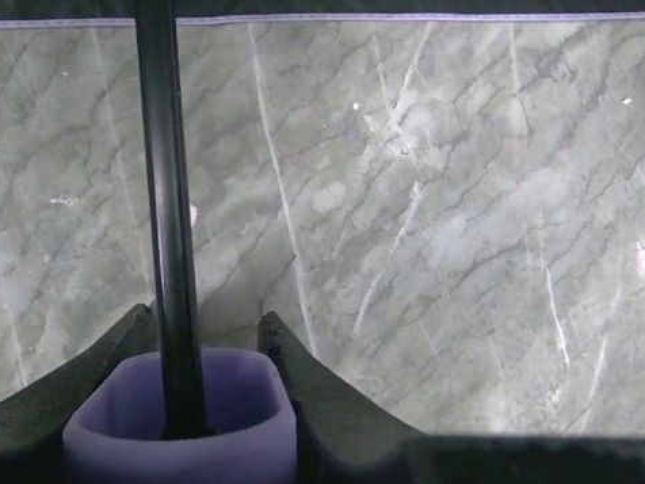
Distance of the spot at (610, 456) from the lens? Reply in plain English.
The z-distance from the camera to the spot at (610, 456) is 36 mm.

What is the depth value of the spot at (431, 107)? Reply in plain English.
From the viewpoint of this photo, the spot at (431, 107) is 169 mm away.

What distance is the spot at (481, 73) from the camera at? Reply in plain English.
The range from the camera to the spot at (481, 73) is 174 mm.

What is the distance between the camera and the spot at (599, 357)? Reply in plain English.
In this image, the depth of the spot at (599, 357) is roughly 196 mm.

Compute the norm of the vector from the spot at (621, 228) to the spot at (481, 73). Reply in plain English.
Measured in 3D, the distance from the spot at (621, 228) to the spot at (481, 73) is 66 mm.

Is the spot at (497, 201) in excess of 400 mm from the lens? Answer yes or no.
No.

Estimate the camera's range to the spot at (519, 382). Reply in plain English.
The photo places the spot at (519, 382) at a depth of 187 mm.

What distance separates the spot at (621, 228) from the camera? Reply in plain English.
Along the camera's viewing axis, the spot at (621, 228) is 194 mm out.

